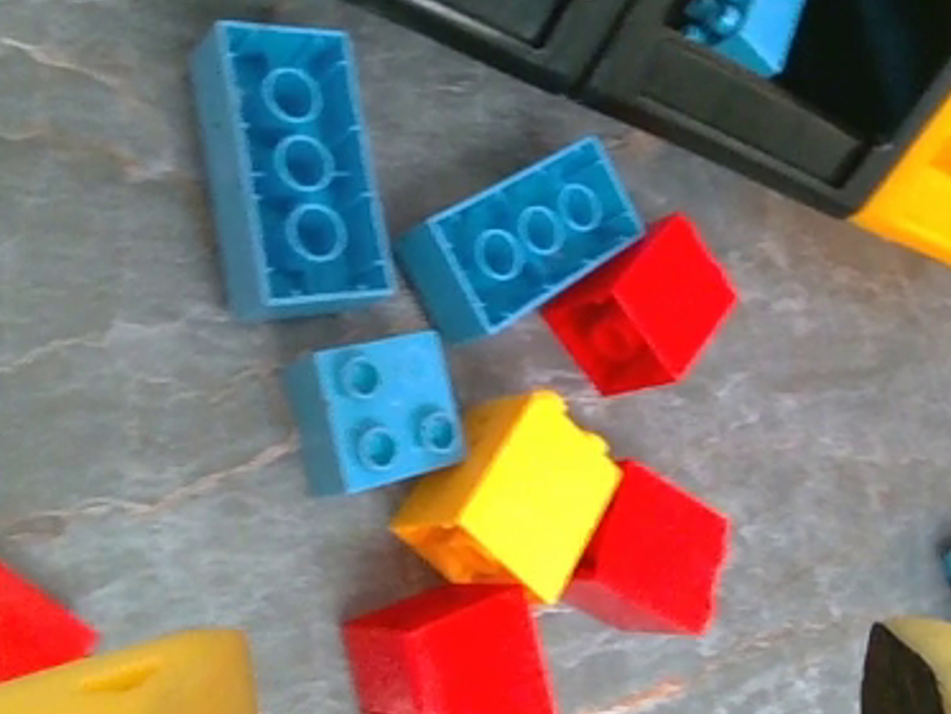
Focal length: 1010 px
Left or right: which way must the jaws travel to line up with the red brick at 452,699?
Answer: left
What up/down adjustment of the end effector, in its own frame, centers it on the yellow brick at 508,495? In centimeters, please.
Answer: down 6.5 cm
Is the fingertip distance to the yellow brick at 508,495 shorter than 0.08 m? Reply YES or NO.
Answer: NO
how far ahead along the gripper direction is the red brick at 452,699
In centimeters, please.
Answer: about 8.1 cm
